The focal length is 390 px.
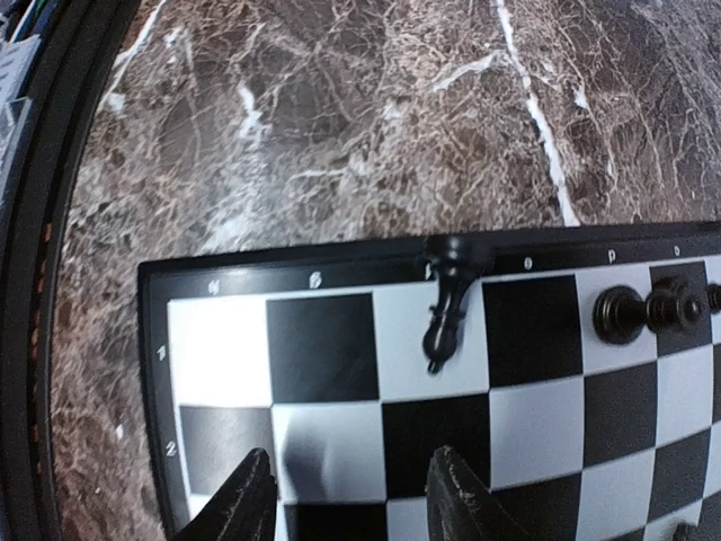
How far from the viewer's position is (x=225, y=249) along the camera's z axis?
5.18 inches

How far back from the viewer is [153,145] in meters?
0.140

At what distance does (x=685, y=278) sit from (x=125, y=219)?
0.701ft

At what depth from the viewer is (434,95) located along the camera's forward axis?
13.5 cm

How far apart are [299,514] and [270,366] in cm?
4.8

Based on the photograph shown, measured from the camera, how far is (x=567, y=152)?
128 millimetres

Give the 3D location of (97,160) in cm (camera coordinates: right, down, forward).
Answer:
(-11.2, -4.9, 14.2)

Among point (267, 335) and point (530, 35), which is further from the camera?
point (530, 35)

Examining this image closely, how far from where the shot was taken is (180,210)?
0.135m

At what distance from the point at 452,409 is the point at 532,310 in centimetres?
3.7

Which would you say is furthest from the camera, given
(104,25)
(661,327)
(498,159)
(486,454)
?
(104,25)

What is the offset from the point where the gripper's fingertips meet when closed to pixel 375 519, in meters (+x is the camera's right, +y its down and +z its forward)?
(0.007, 0.022, 0.006)

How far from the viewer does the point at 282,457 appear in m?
0.104

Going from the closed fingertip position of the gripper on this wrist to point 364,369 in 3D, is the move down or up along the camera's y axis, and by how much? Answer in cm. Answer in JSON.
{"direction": "up", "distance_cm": 2.4}

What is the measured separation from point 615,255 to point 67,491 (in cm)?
23.9

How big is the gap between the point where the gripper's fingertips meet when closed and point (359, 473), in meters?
0.011

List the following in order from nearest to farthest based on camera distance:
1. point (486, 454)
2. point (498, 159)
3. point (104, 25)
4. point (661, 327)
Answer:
point (661, 327)
point (486, 454)
point (498, 159)
point (104, 25)

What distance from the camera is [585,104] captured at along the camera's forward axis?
131 millimetres

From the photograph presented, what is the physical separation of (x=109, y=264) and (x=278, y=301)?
8.0 cm

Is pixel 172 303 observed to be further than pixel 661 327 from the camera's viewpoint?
Yes

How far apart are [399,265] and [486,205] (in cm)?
4.3

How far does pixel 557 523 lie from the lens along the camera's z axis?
9.4 centimetres

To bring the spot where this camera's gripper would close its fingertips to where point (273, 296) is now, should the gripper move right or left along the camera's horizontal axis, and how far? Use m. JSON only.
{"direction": "left", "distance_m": 0.023}

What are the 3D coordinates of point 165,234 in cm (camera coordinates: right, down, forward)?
(-7.0, -1.4, 13.4)

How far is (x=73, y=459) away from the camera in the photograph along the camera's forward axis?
124 mm

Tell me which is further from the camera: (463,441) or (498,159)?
(498,159)

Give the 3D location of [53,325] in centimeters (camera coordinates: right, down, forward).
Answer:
(-12.9, 2.3, 13.3)
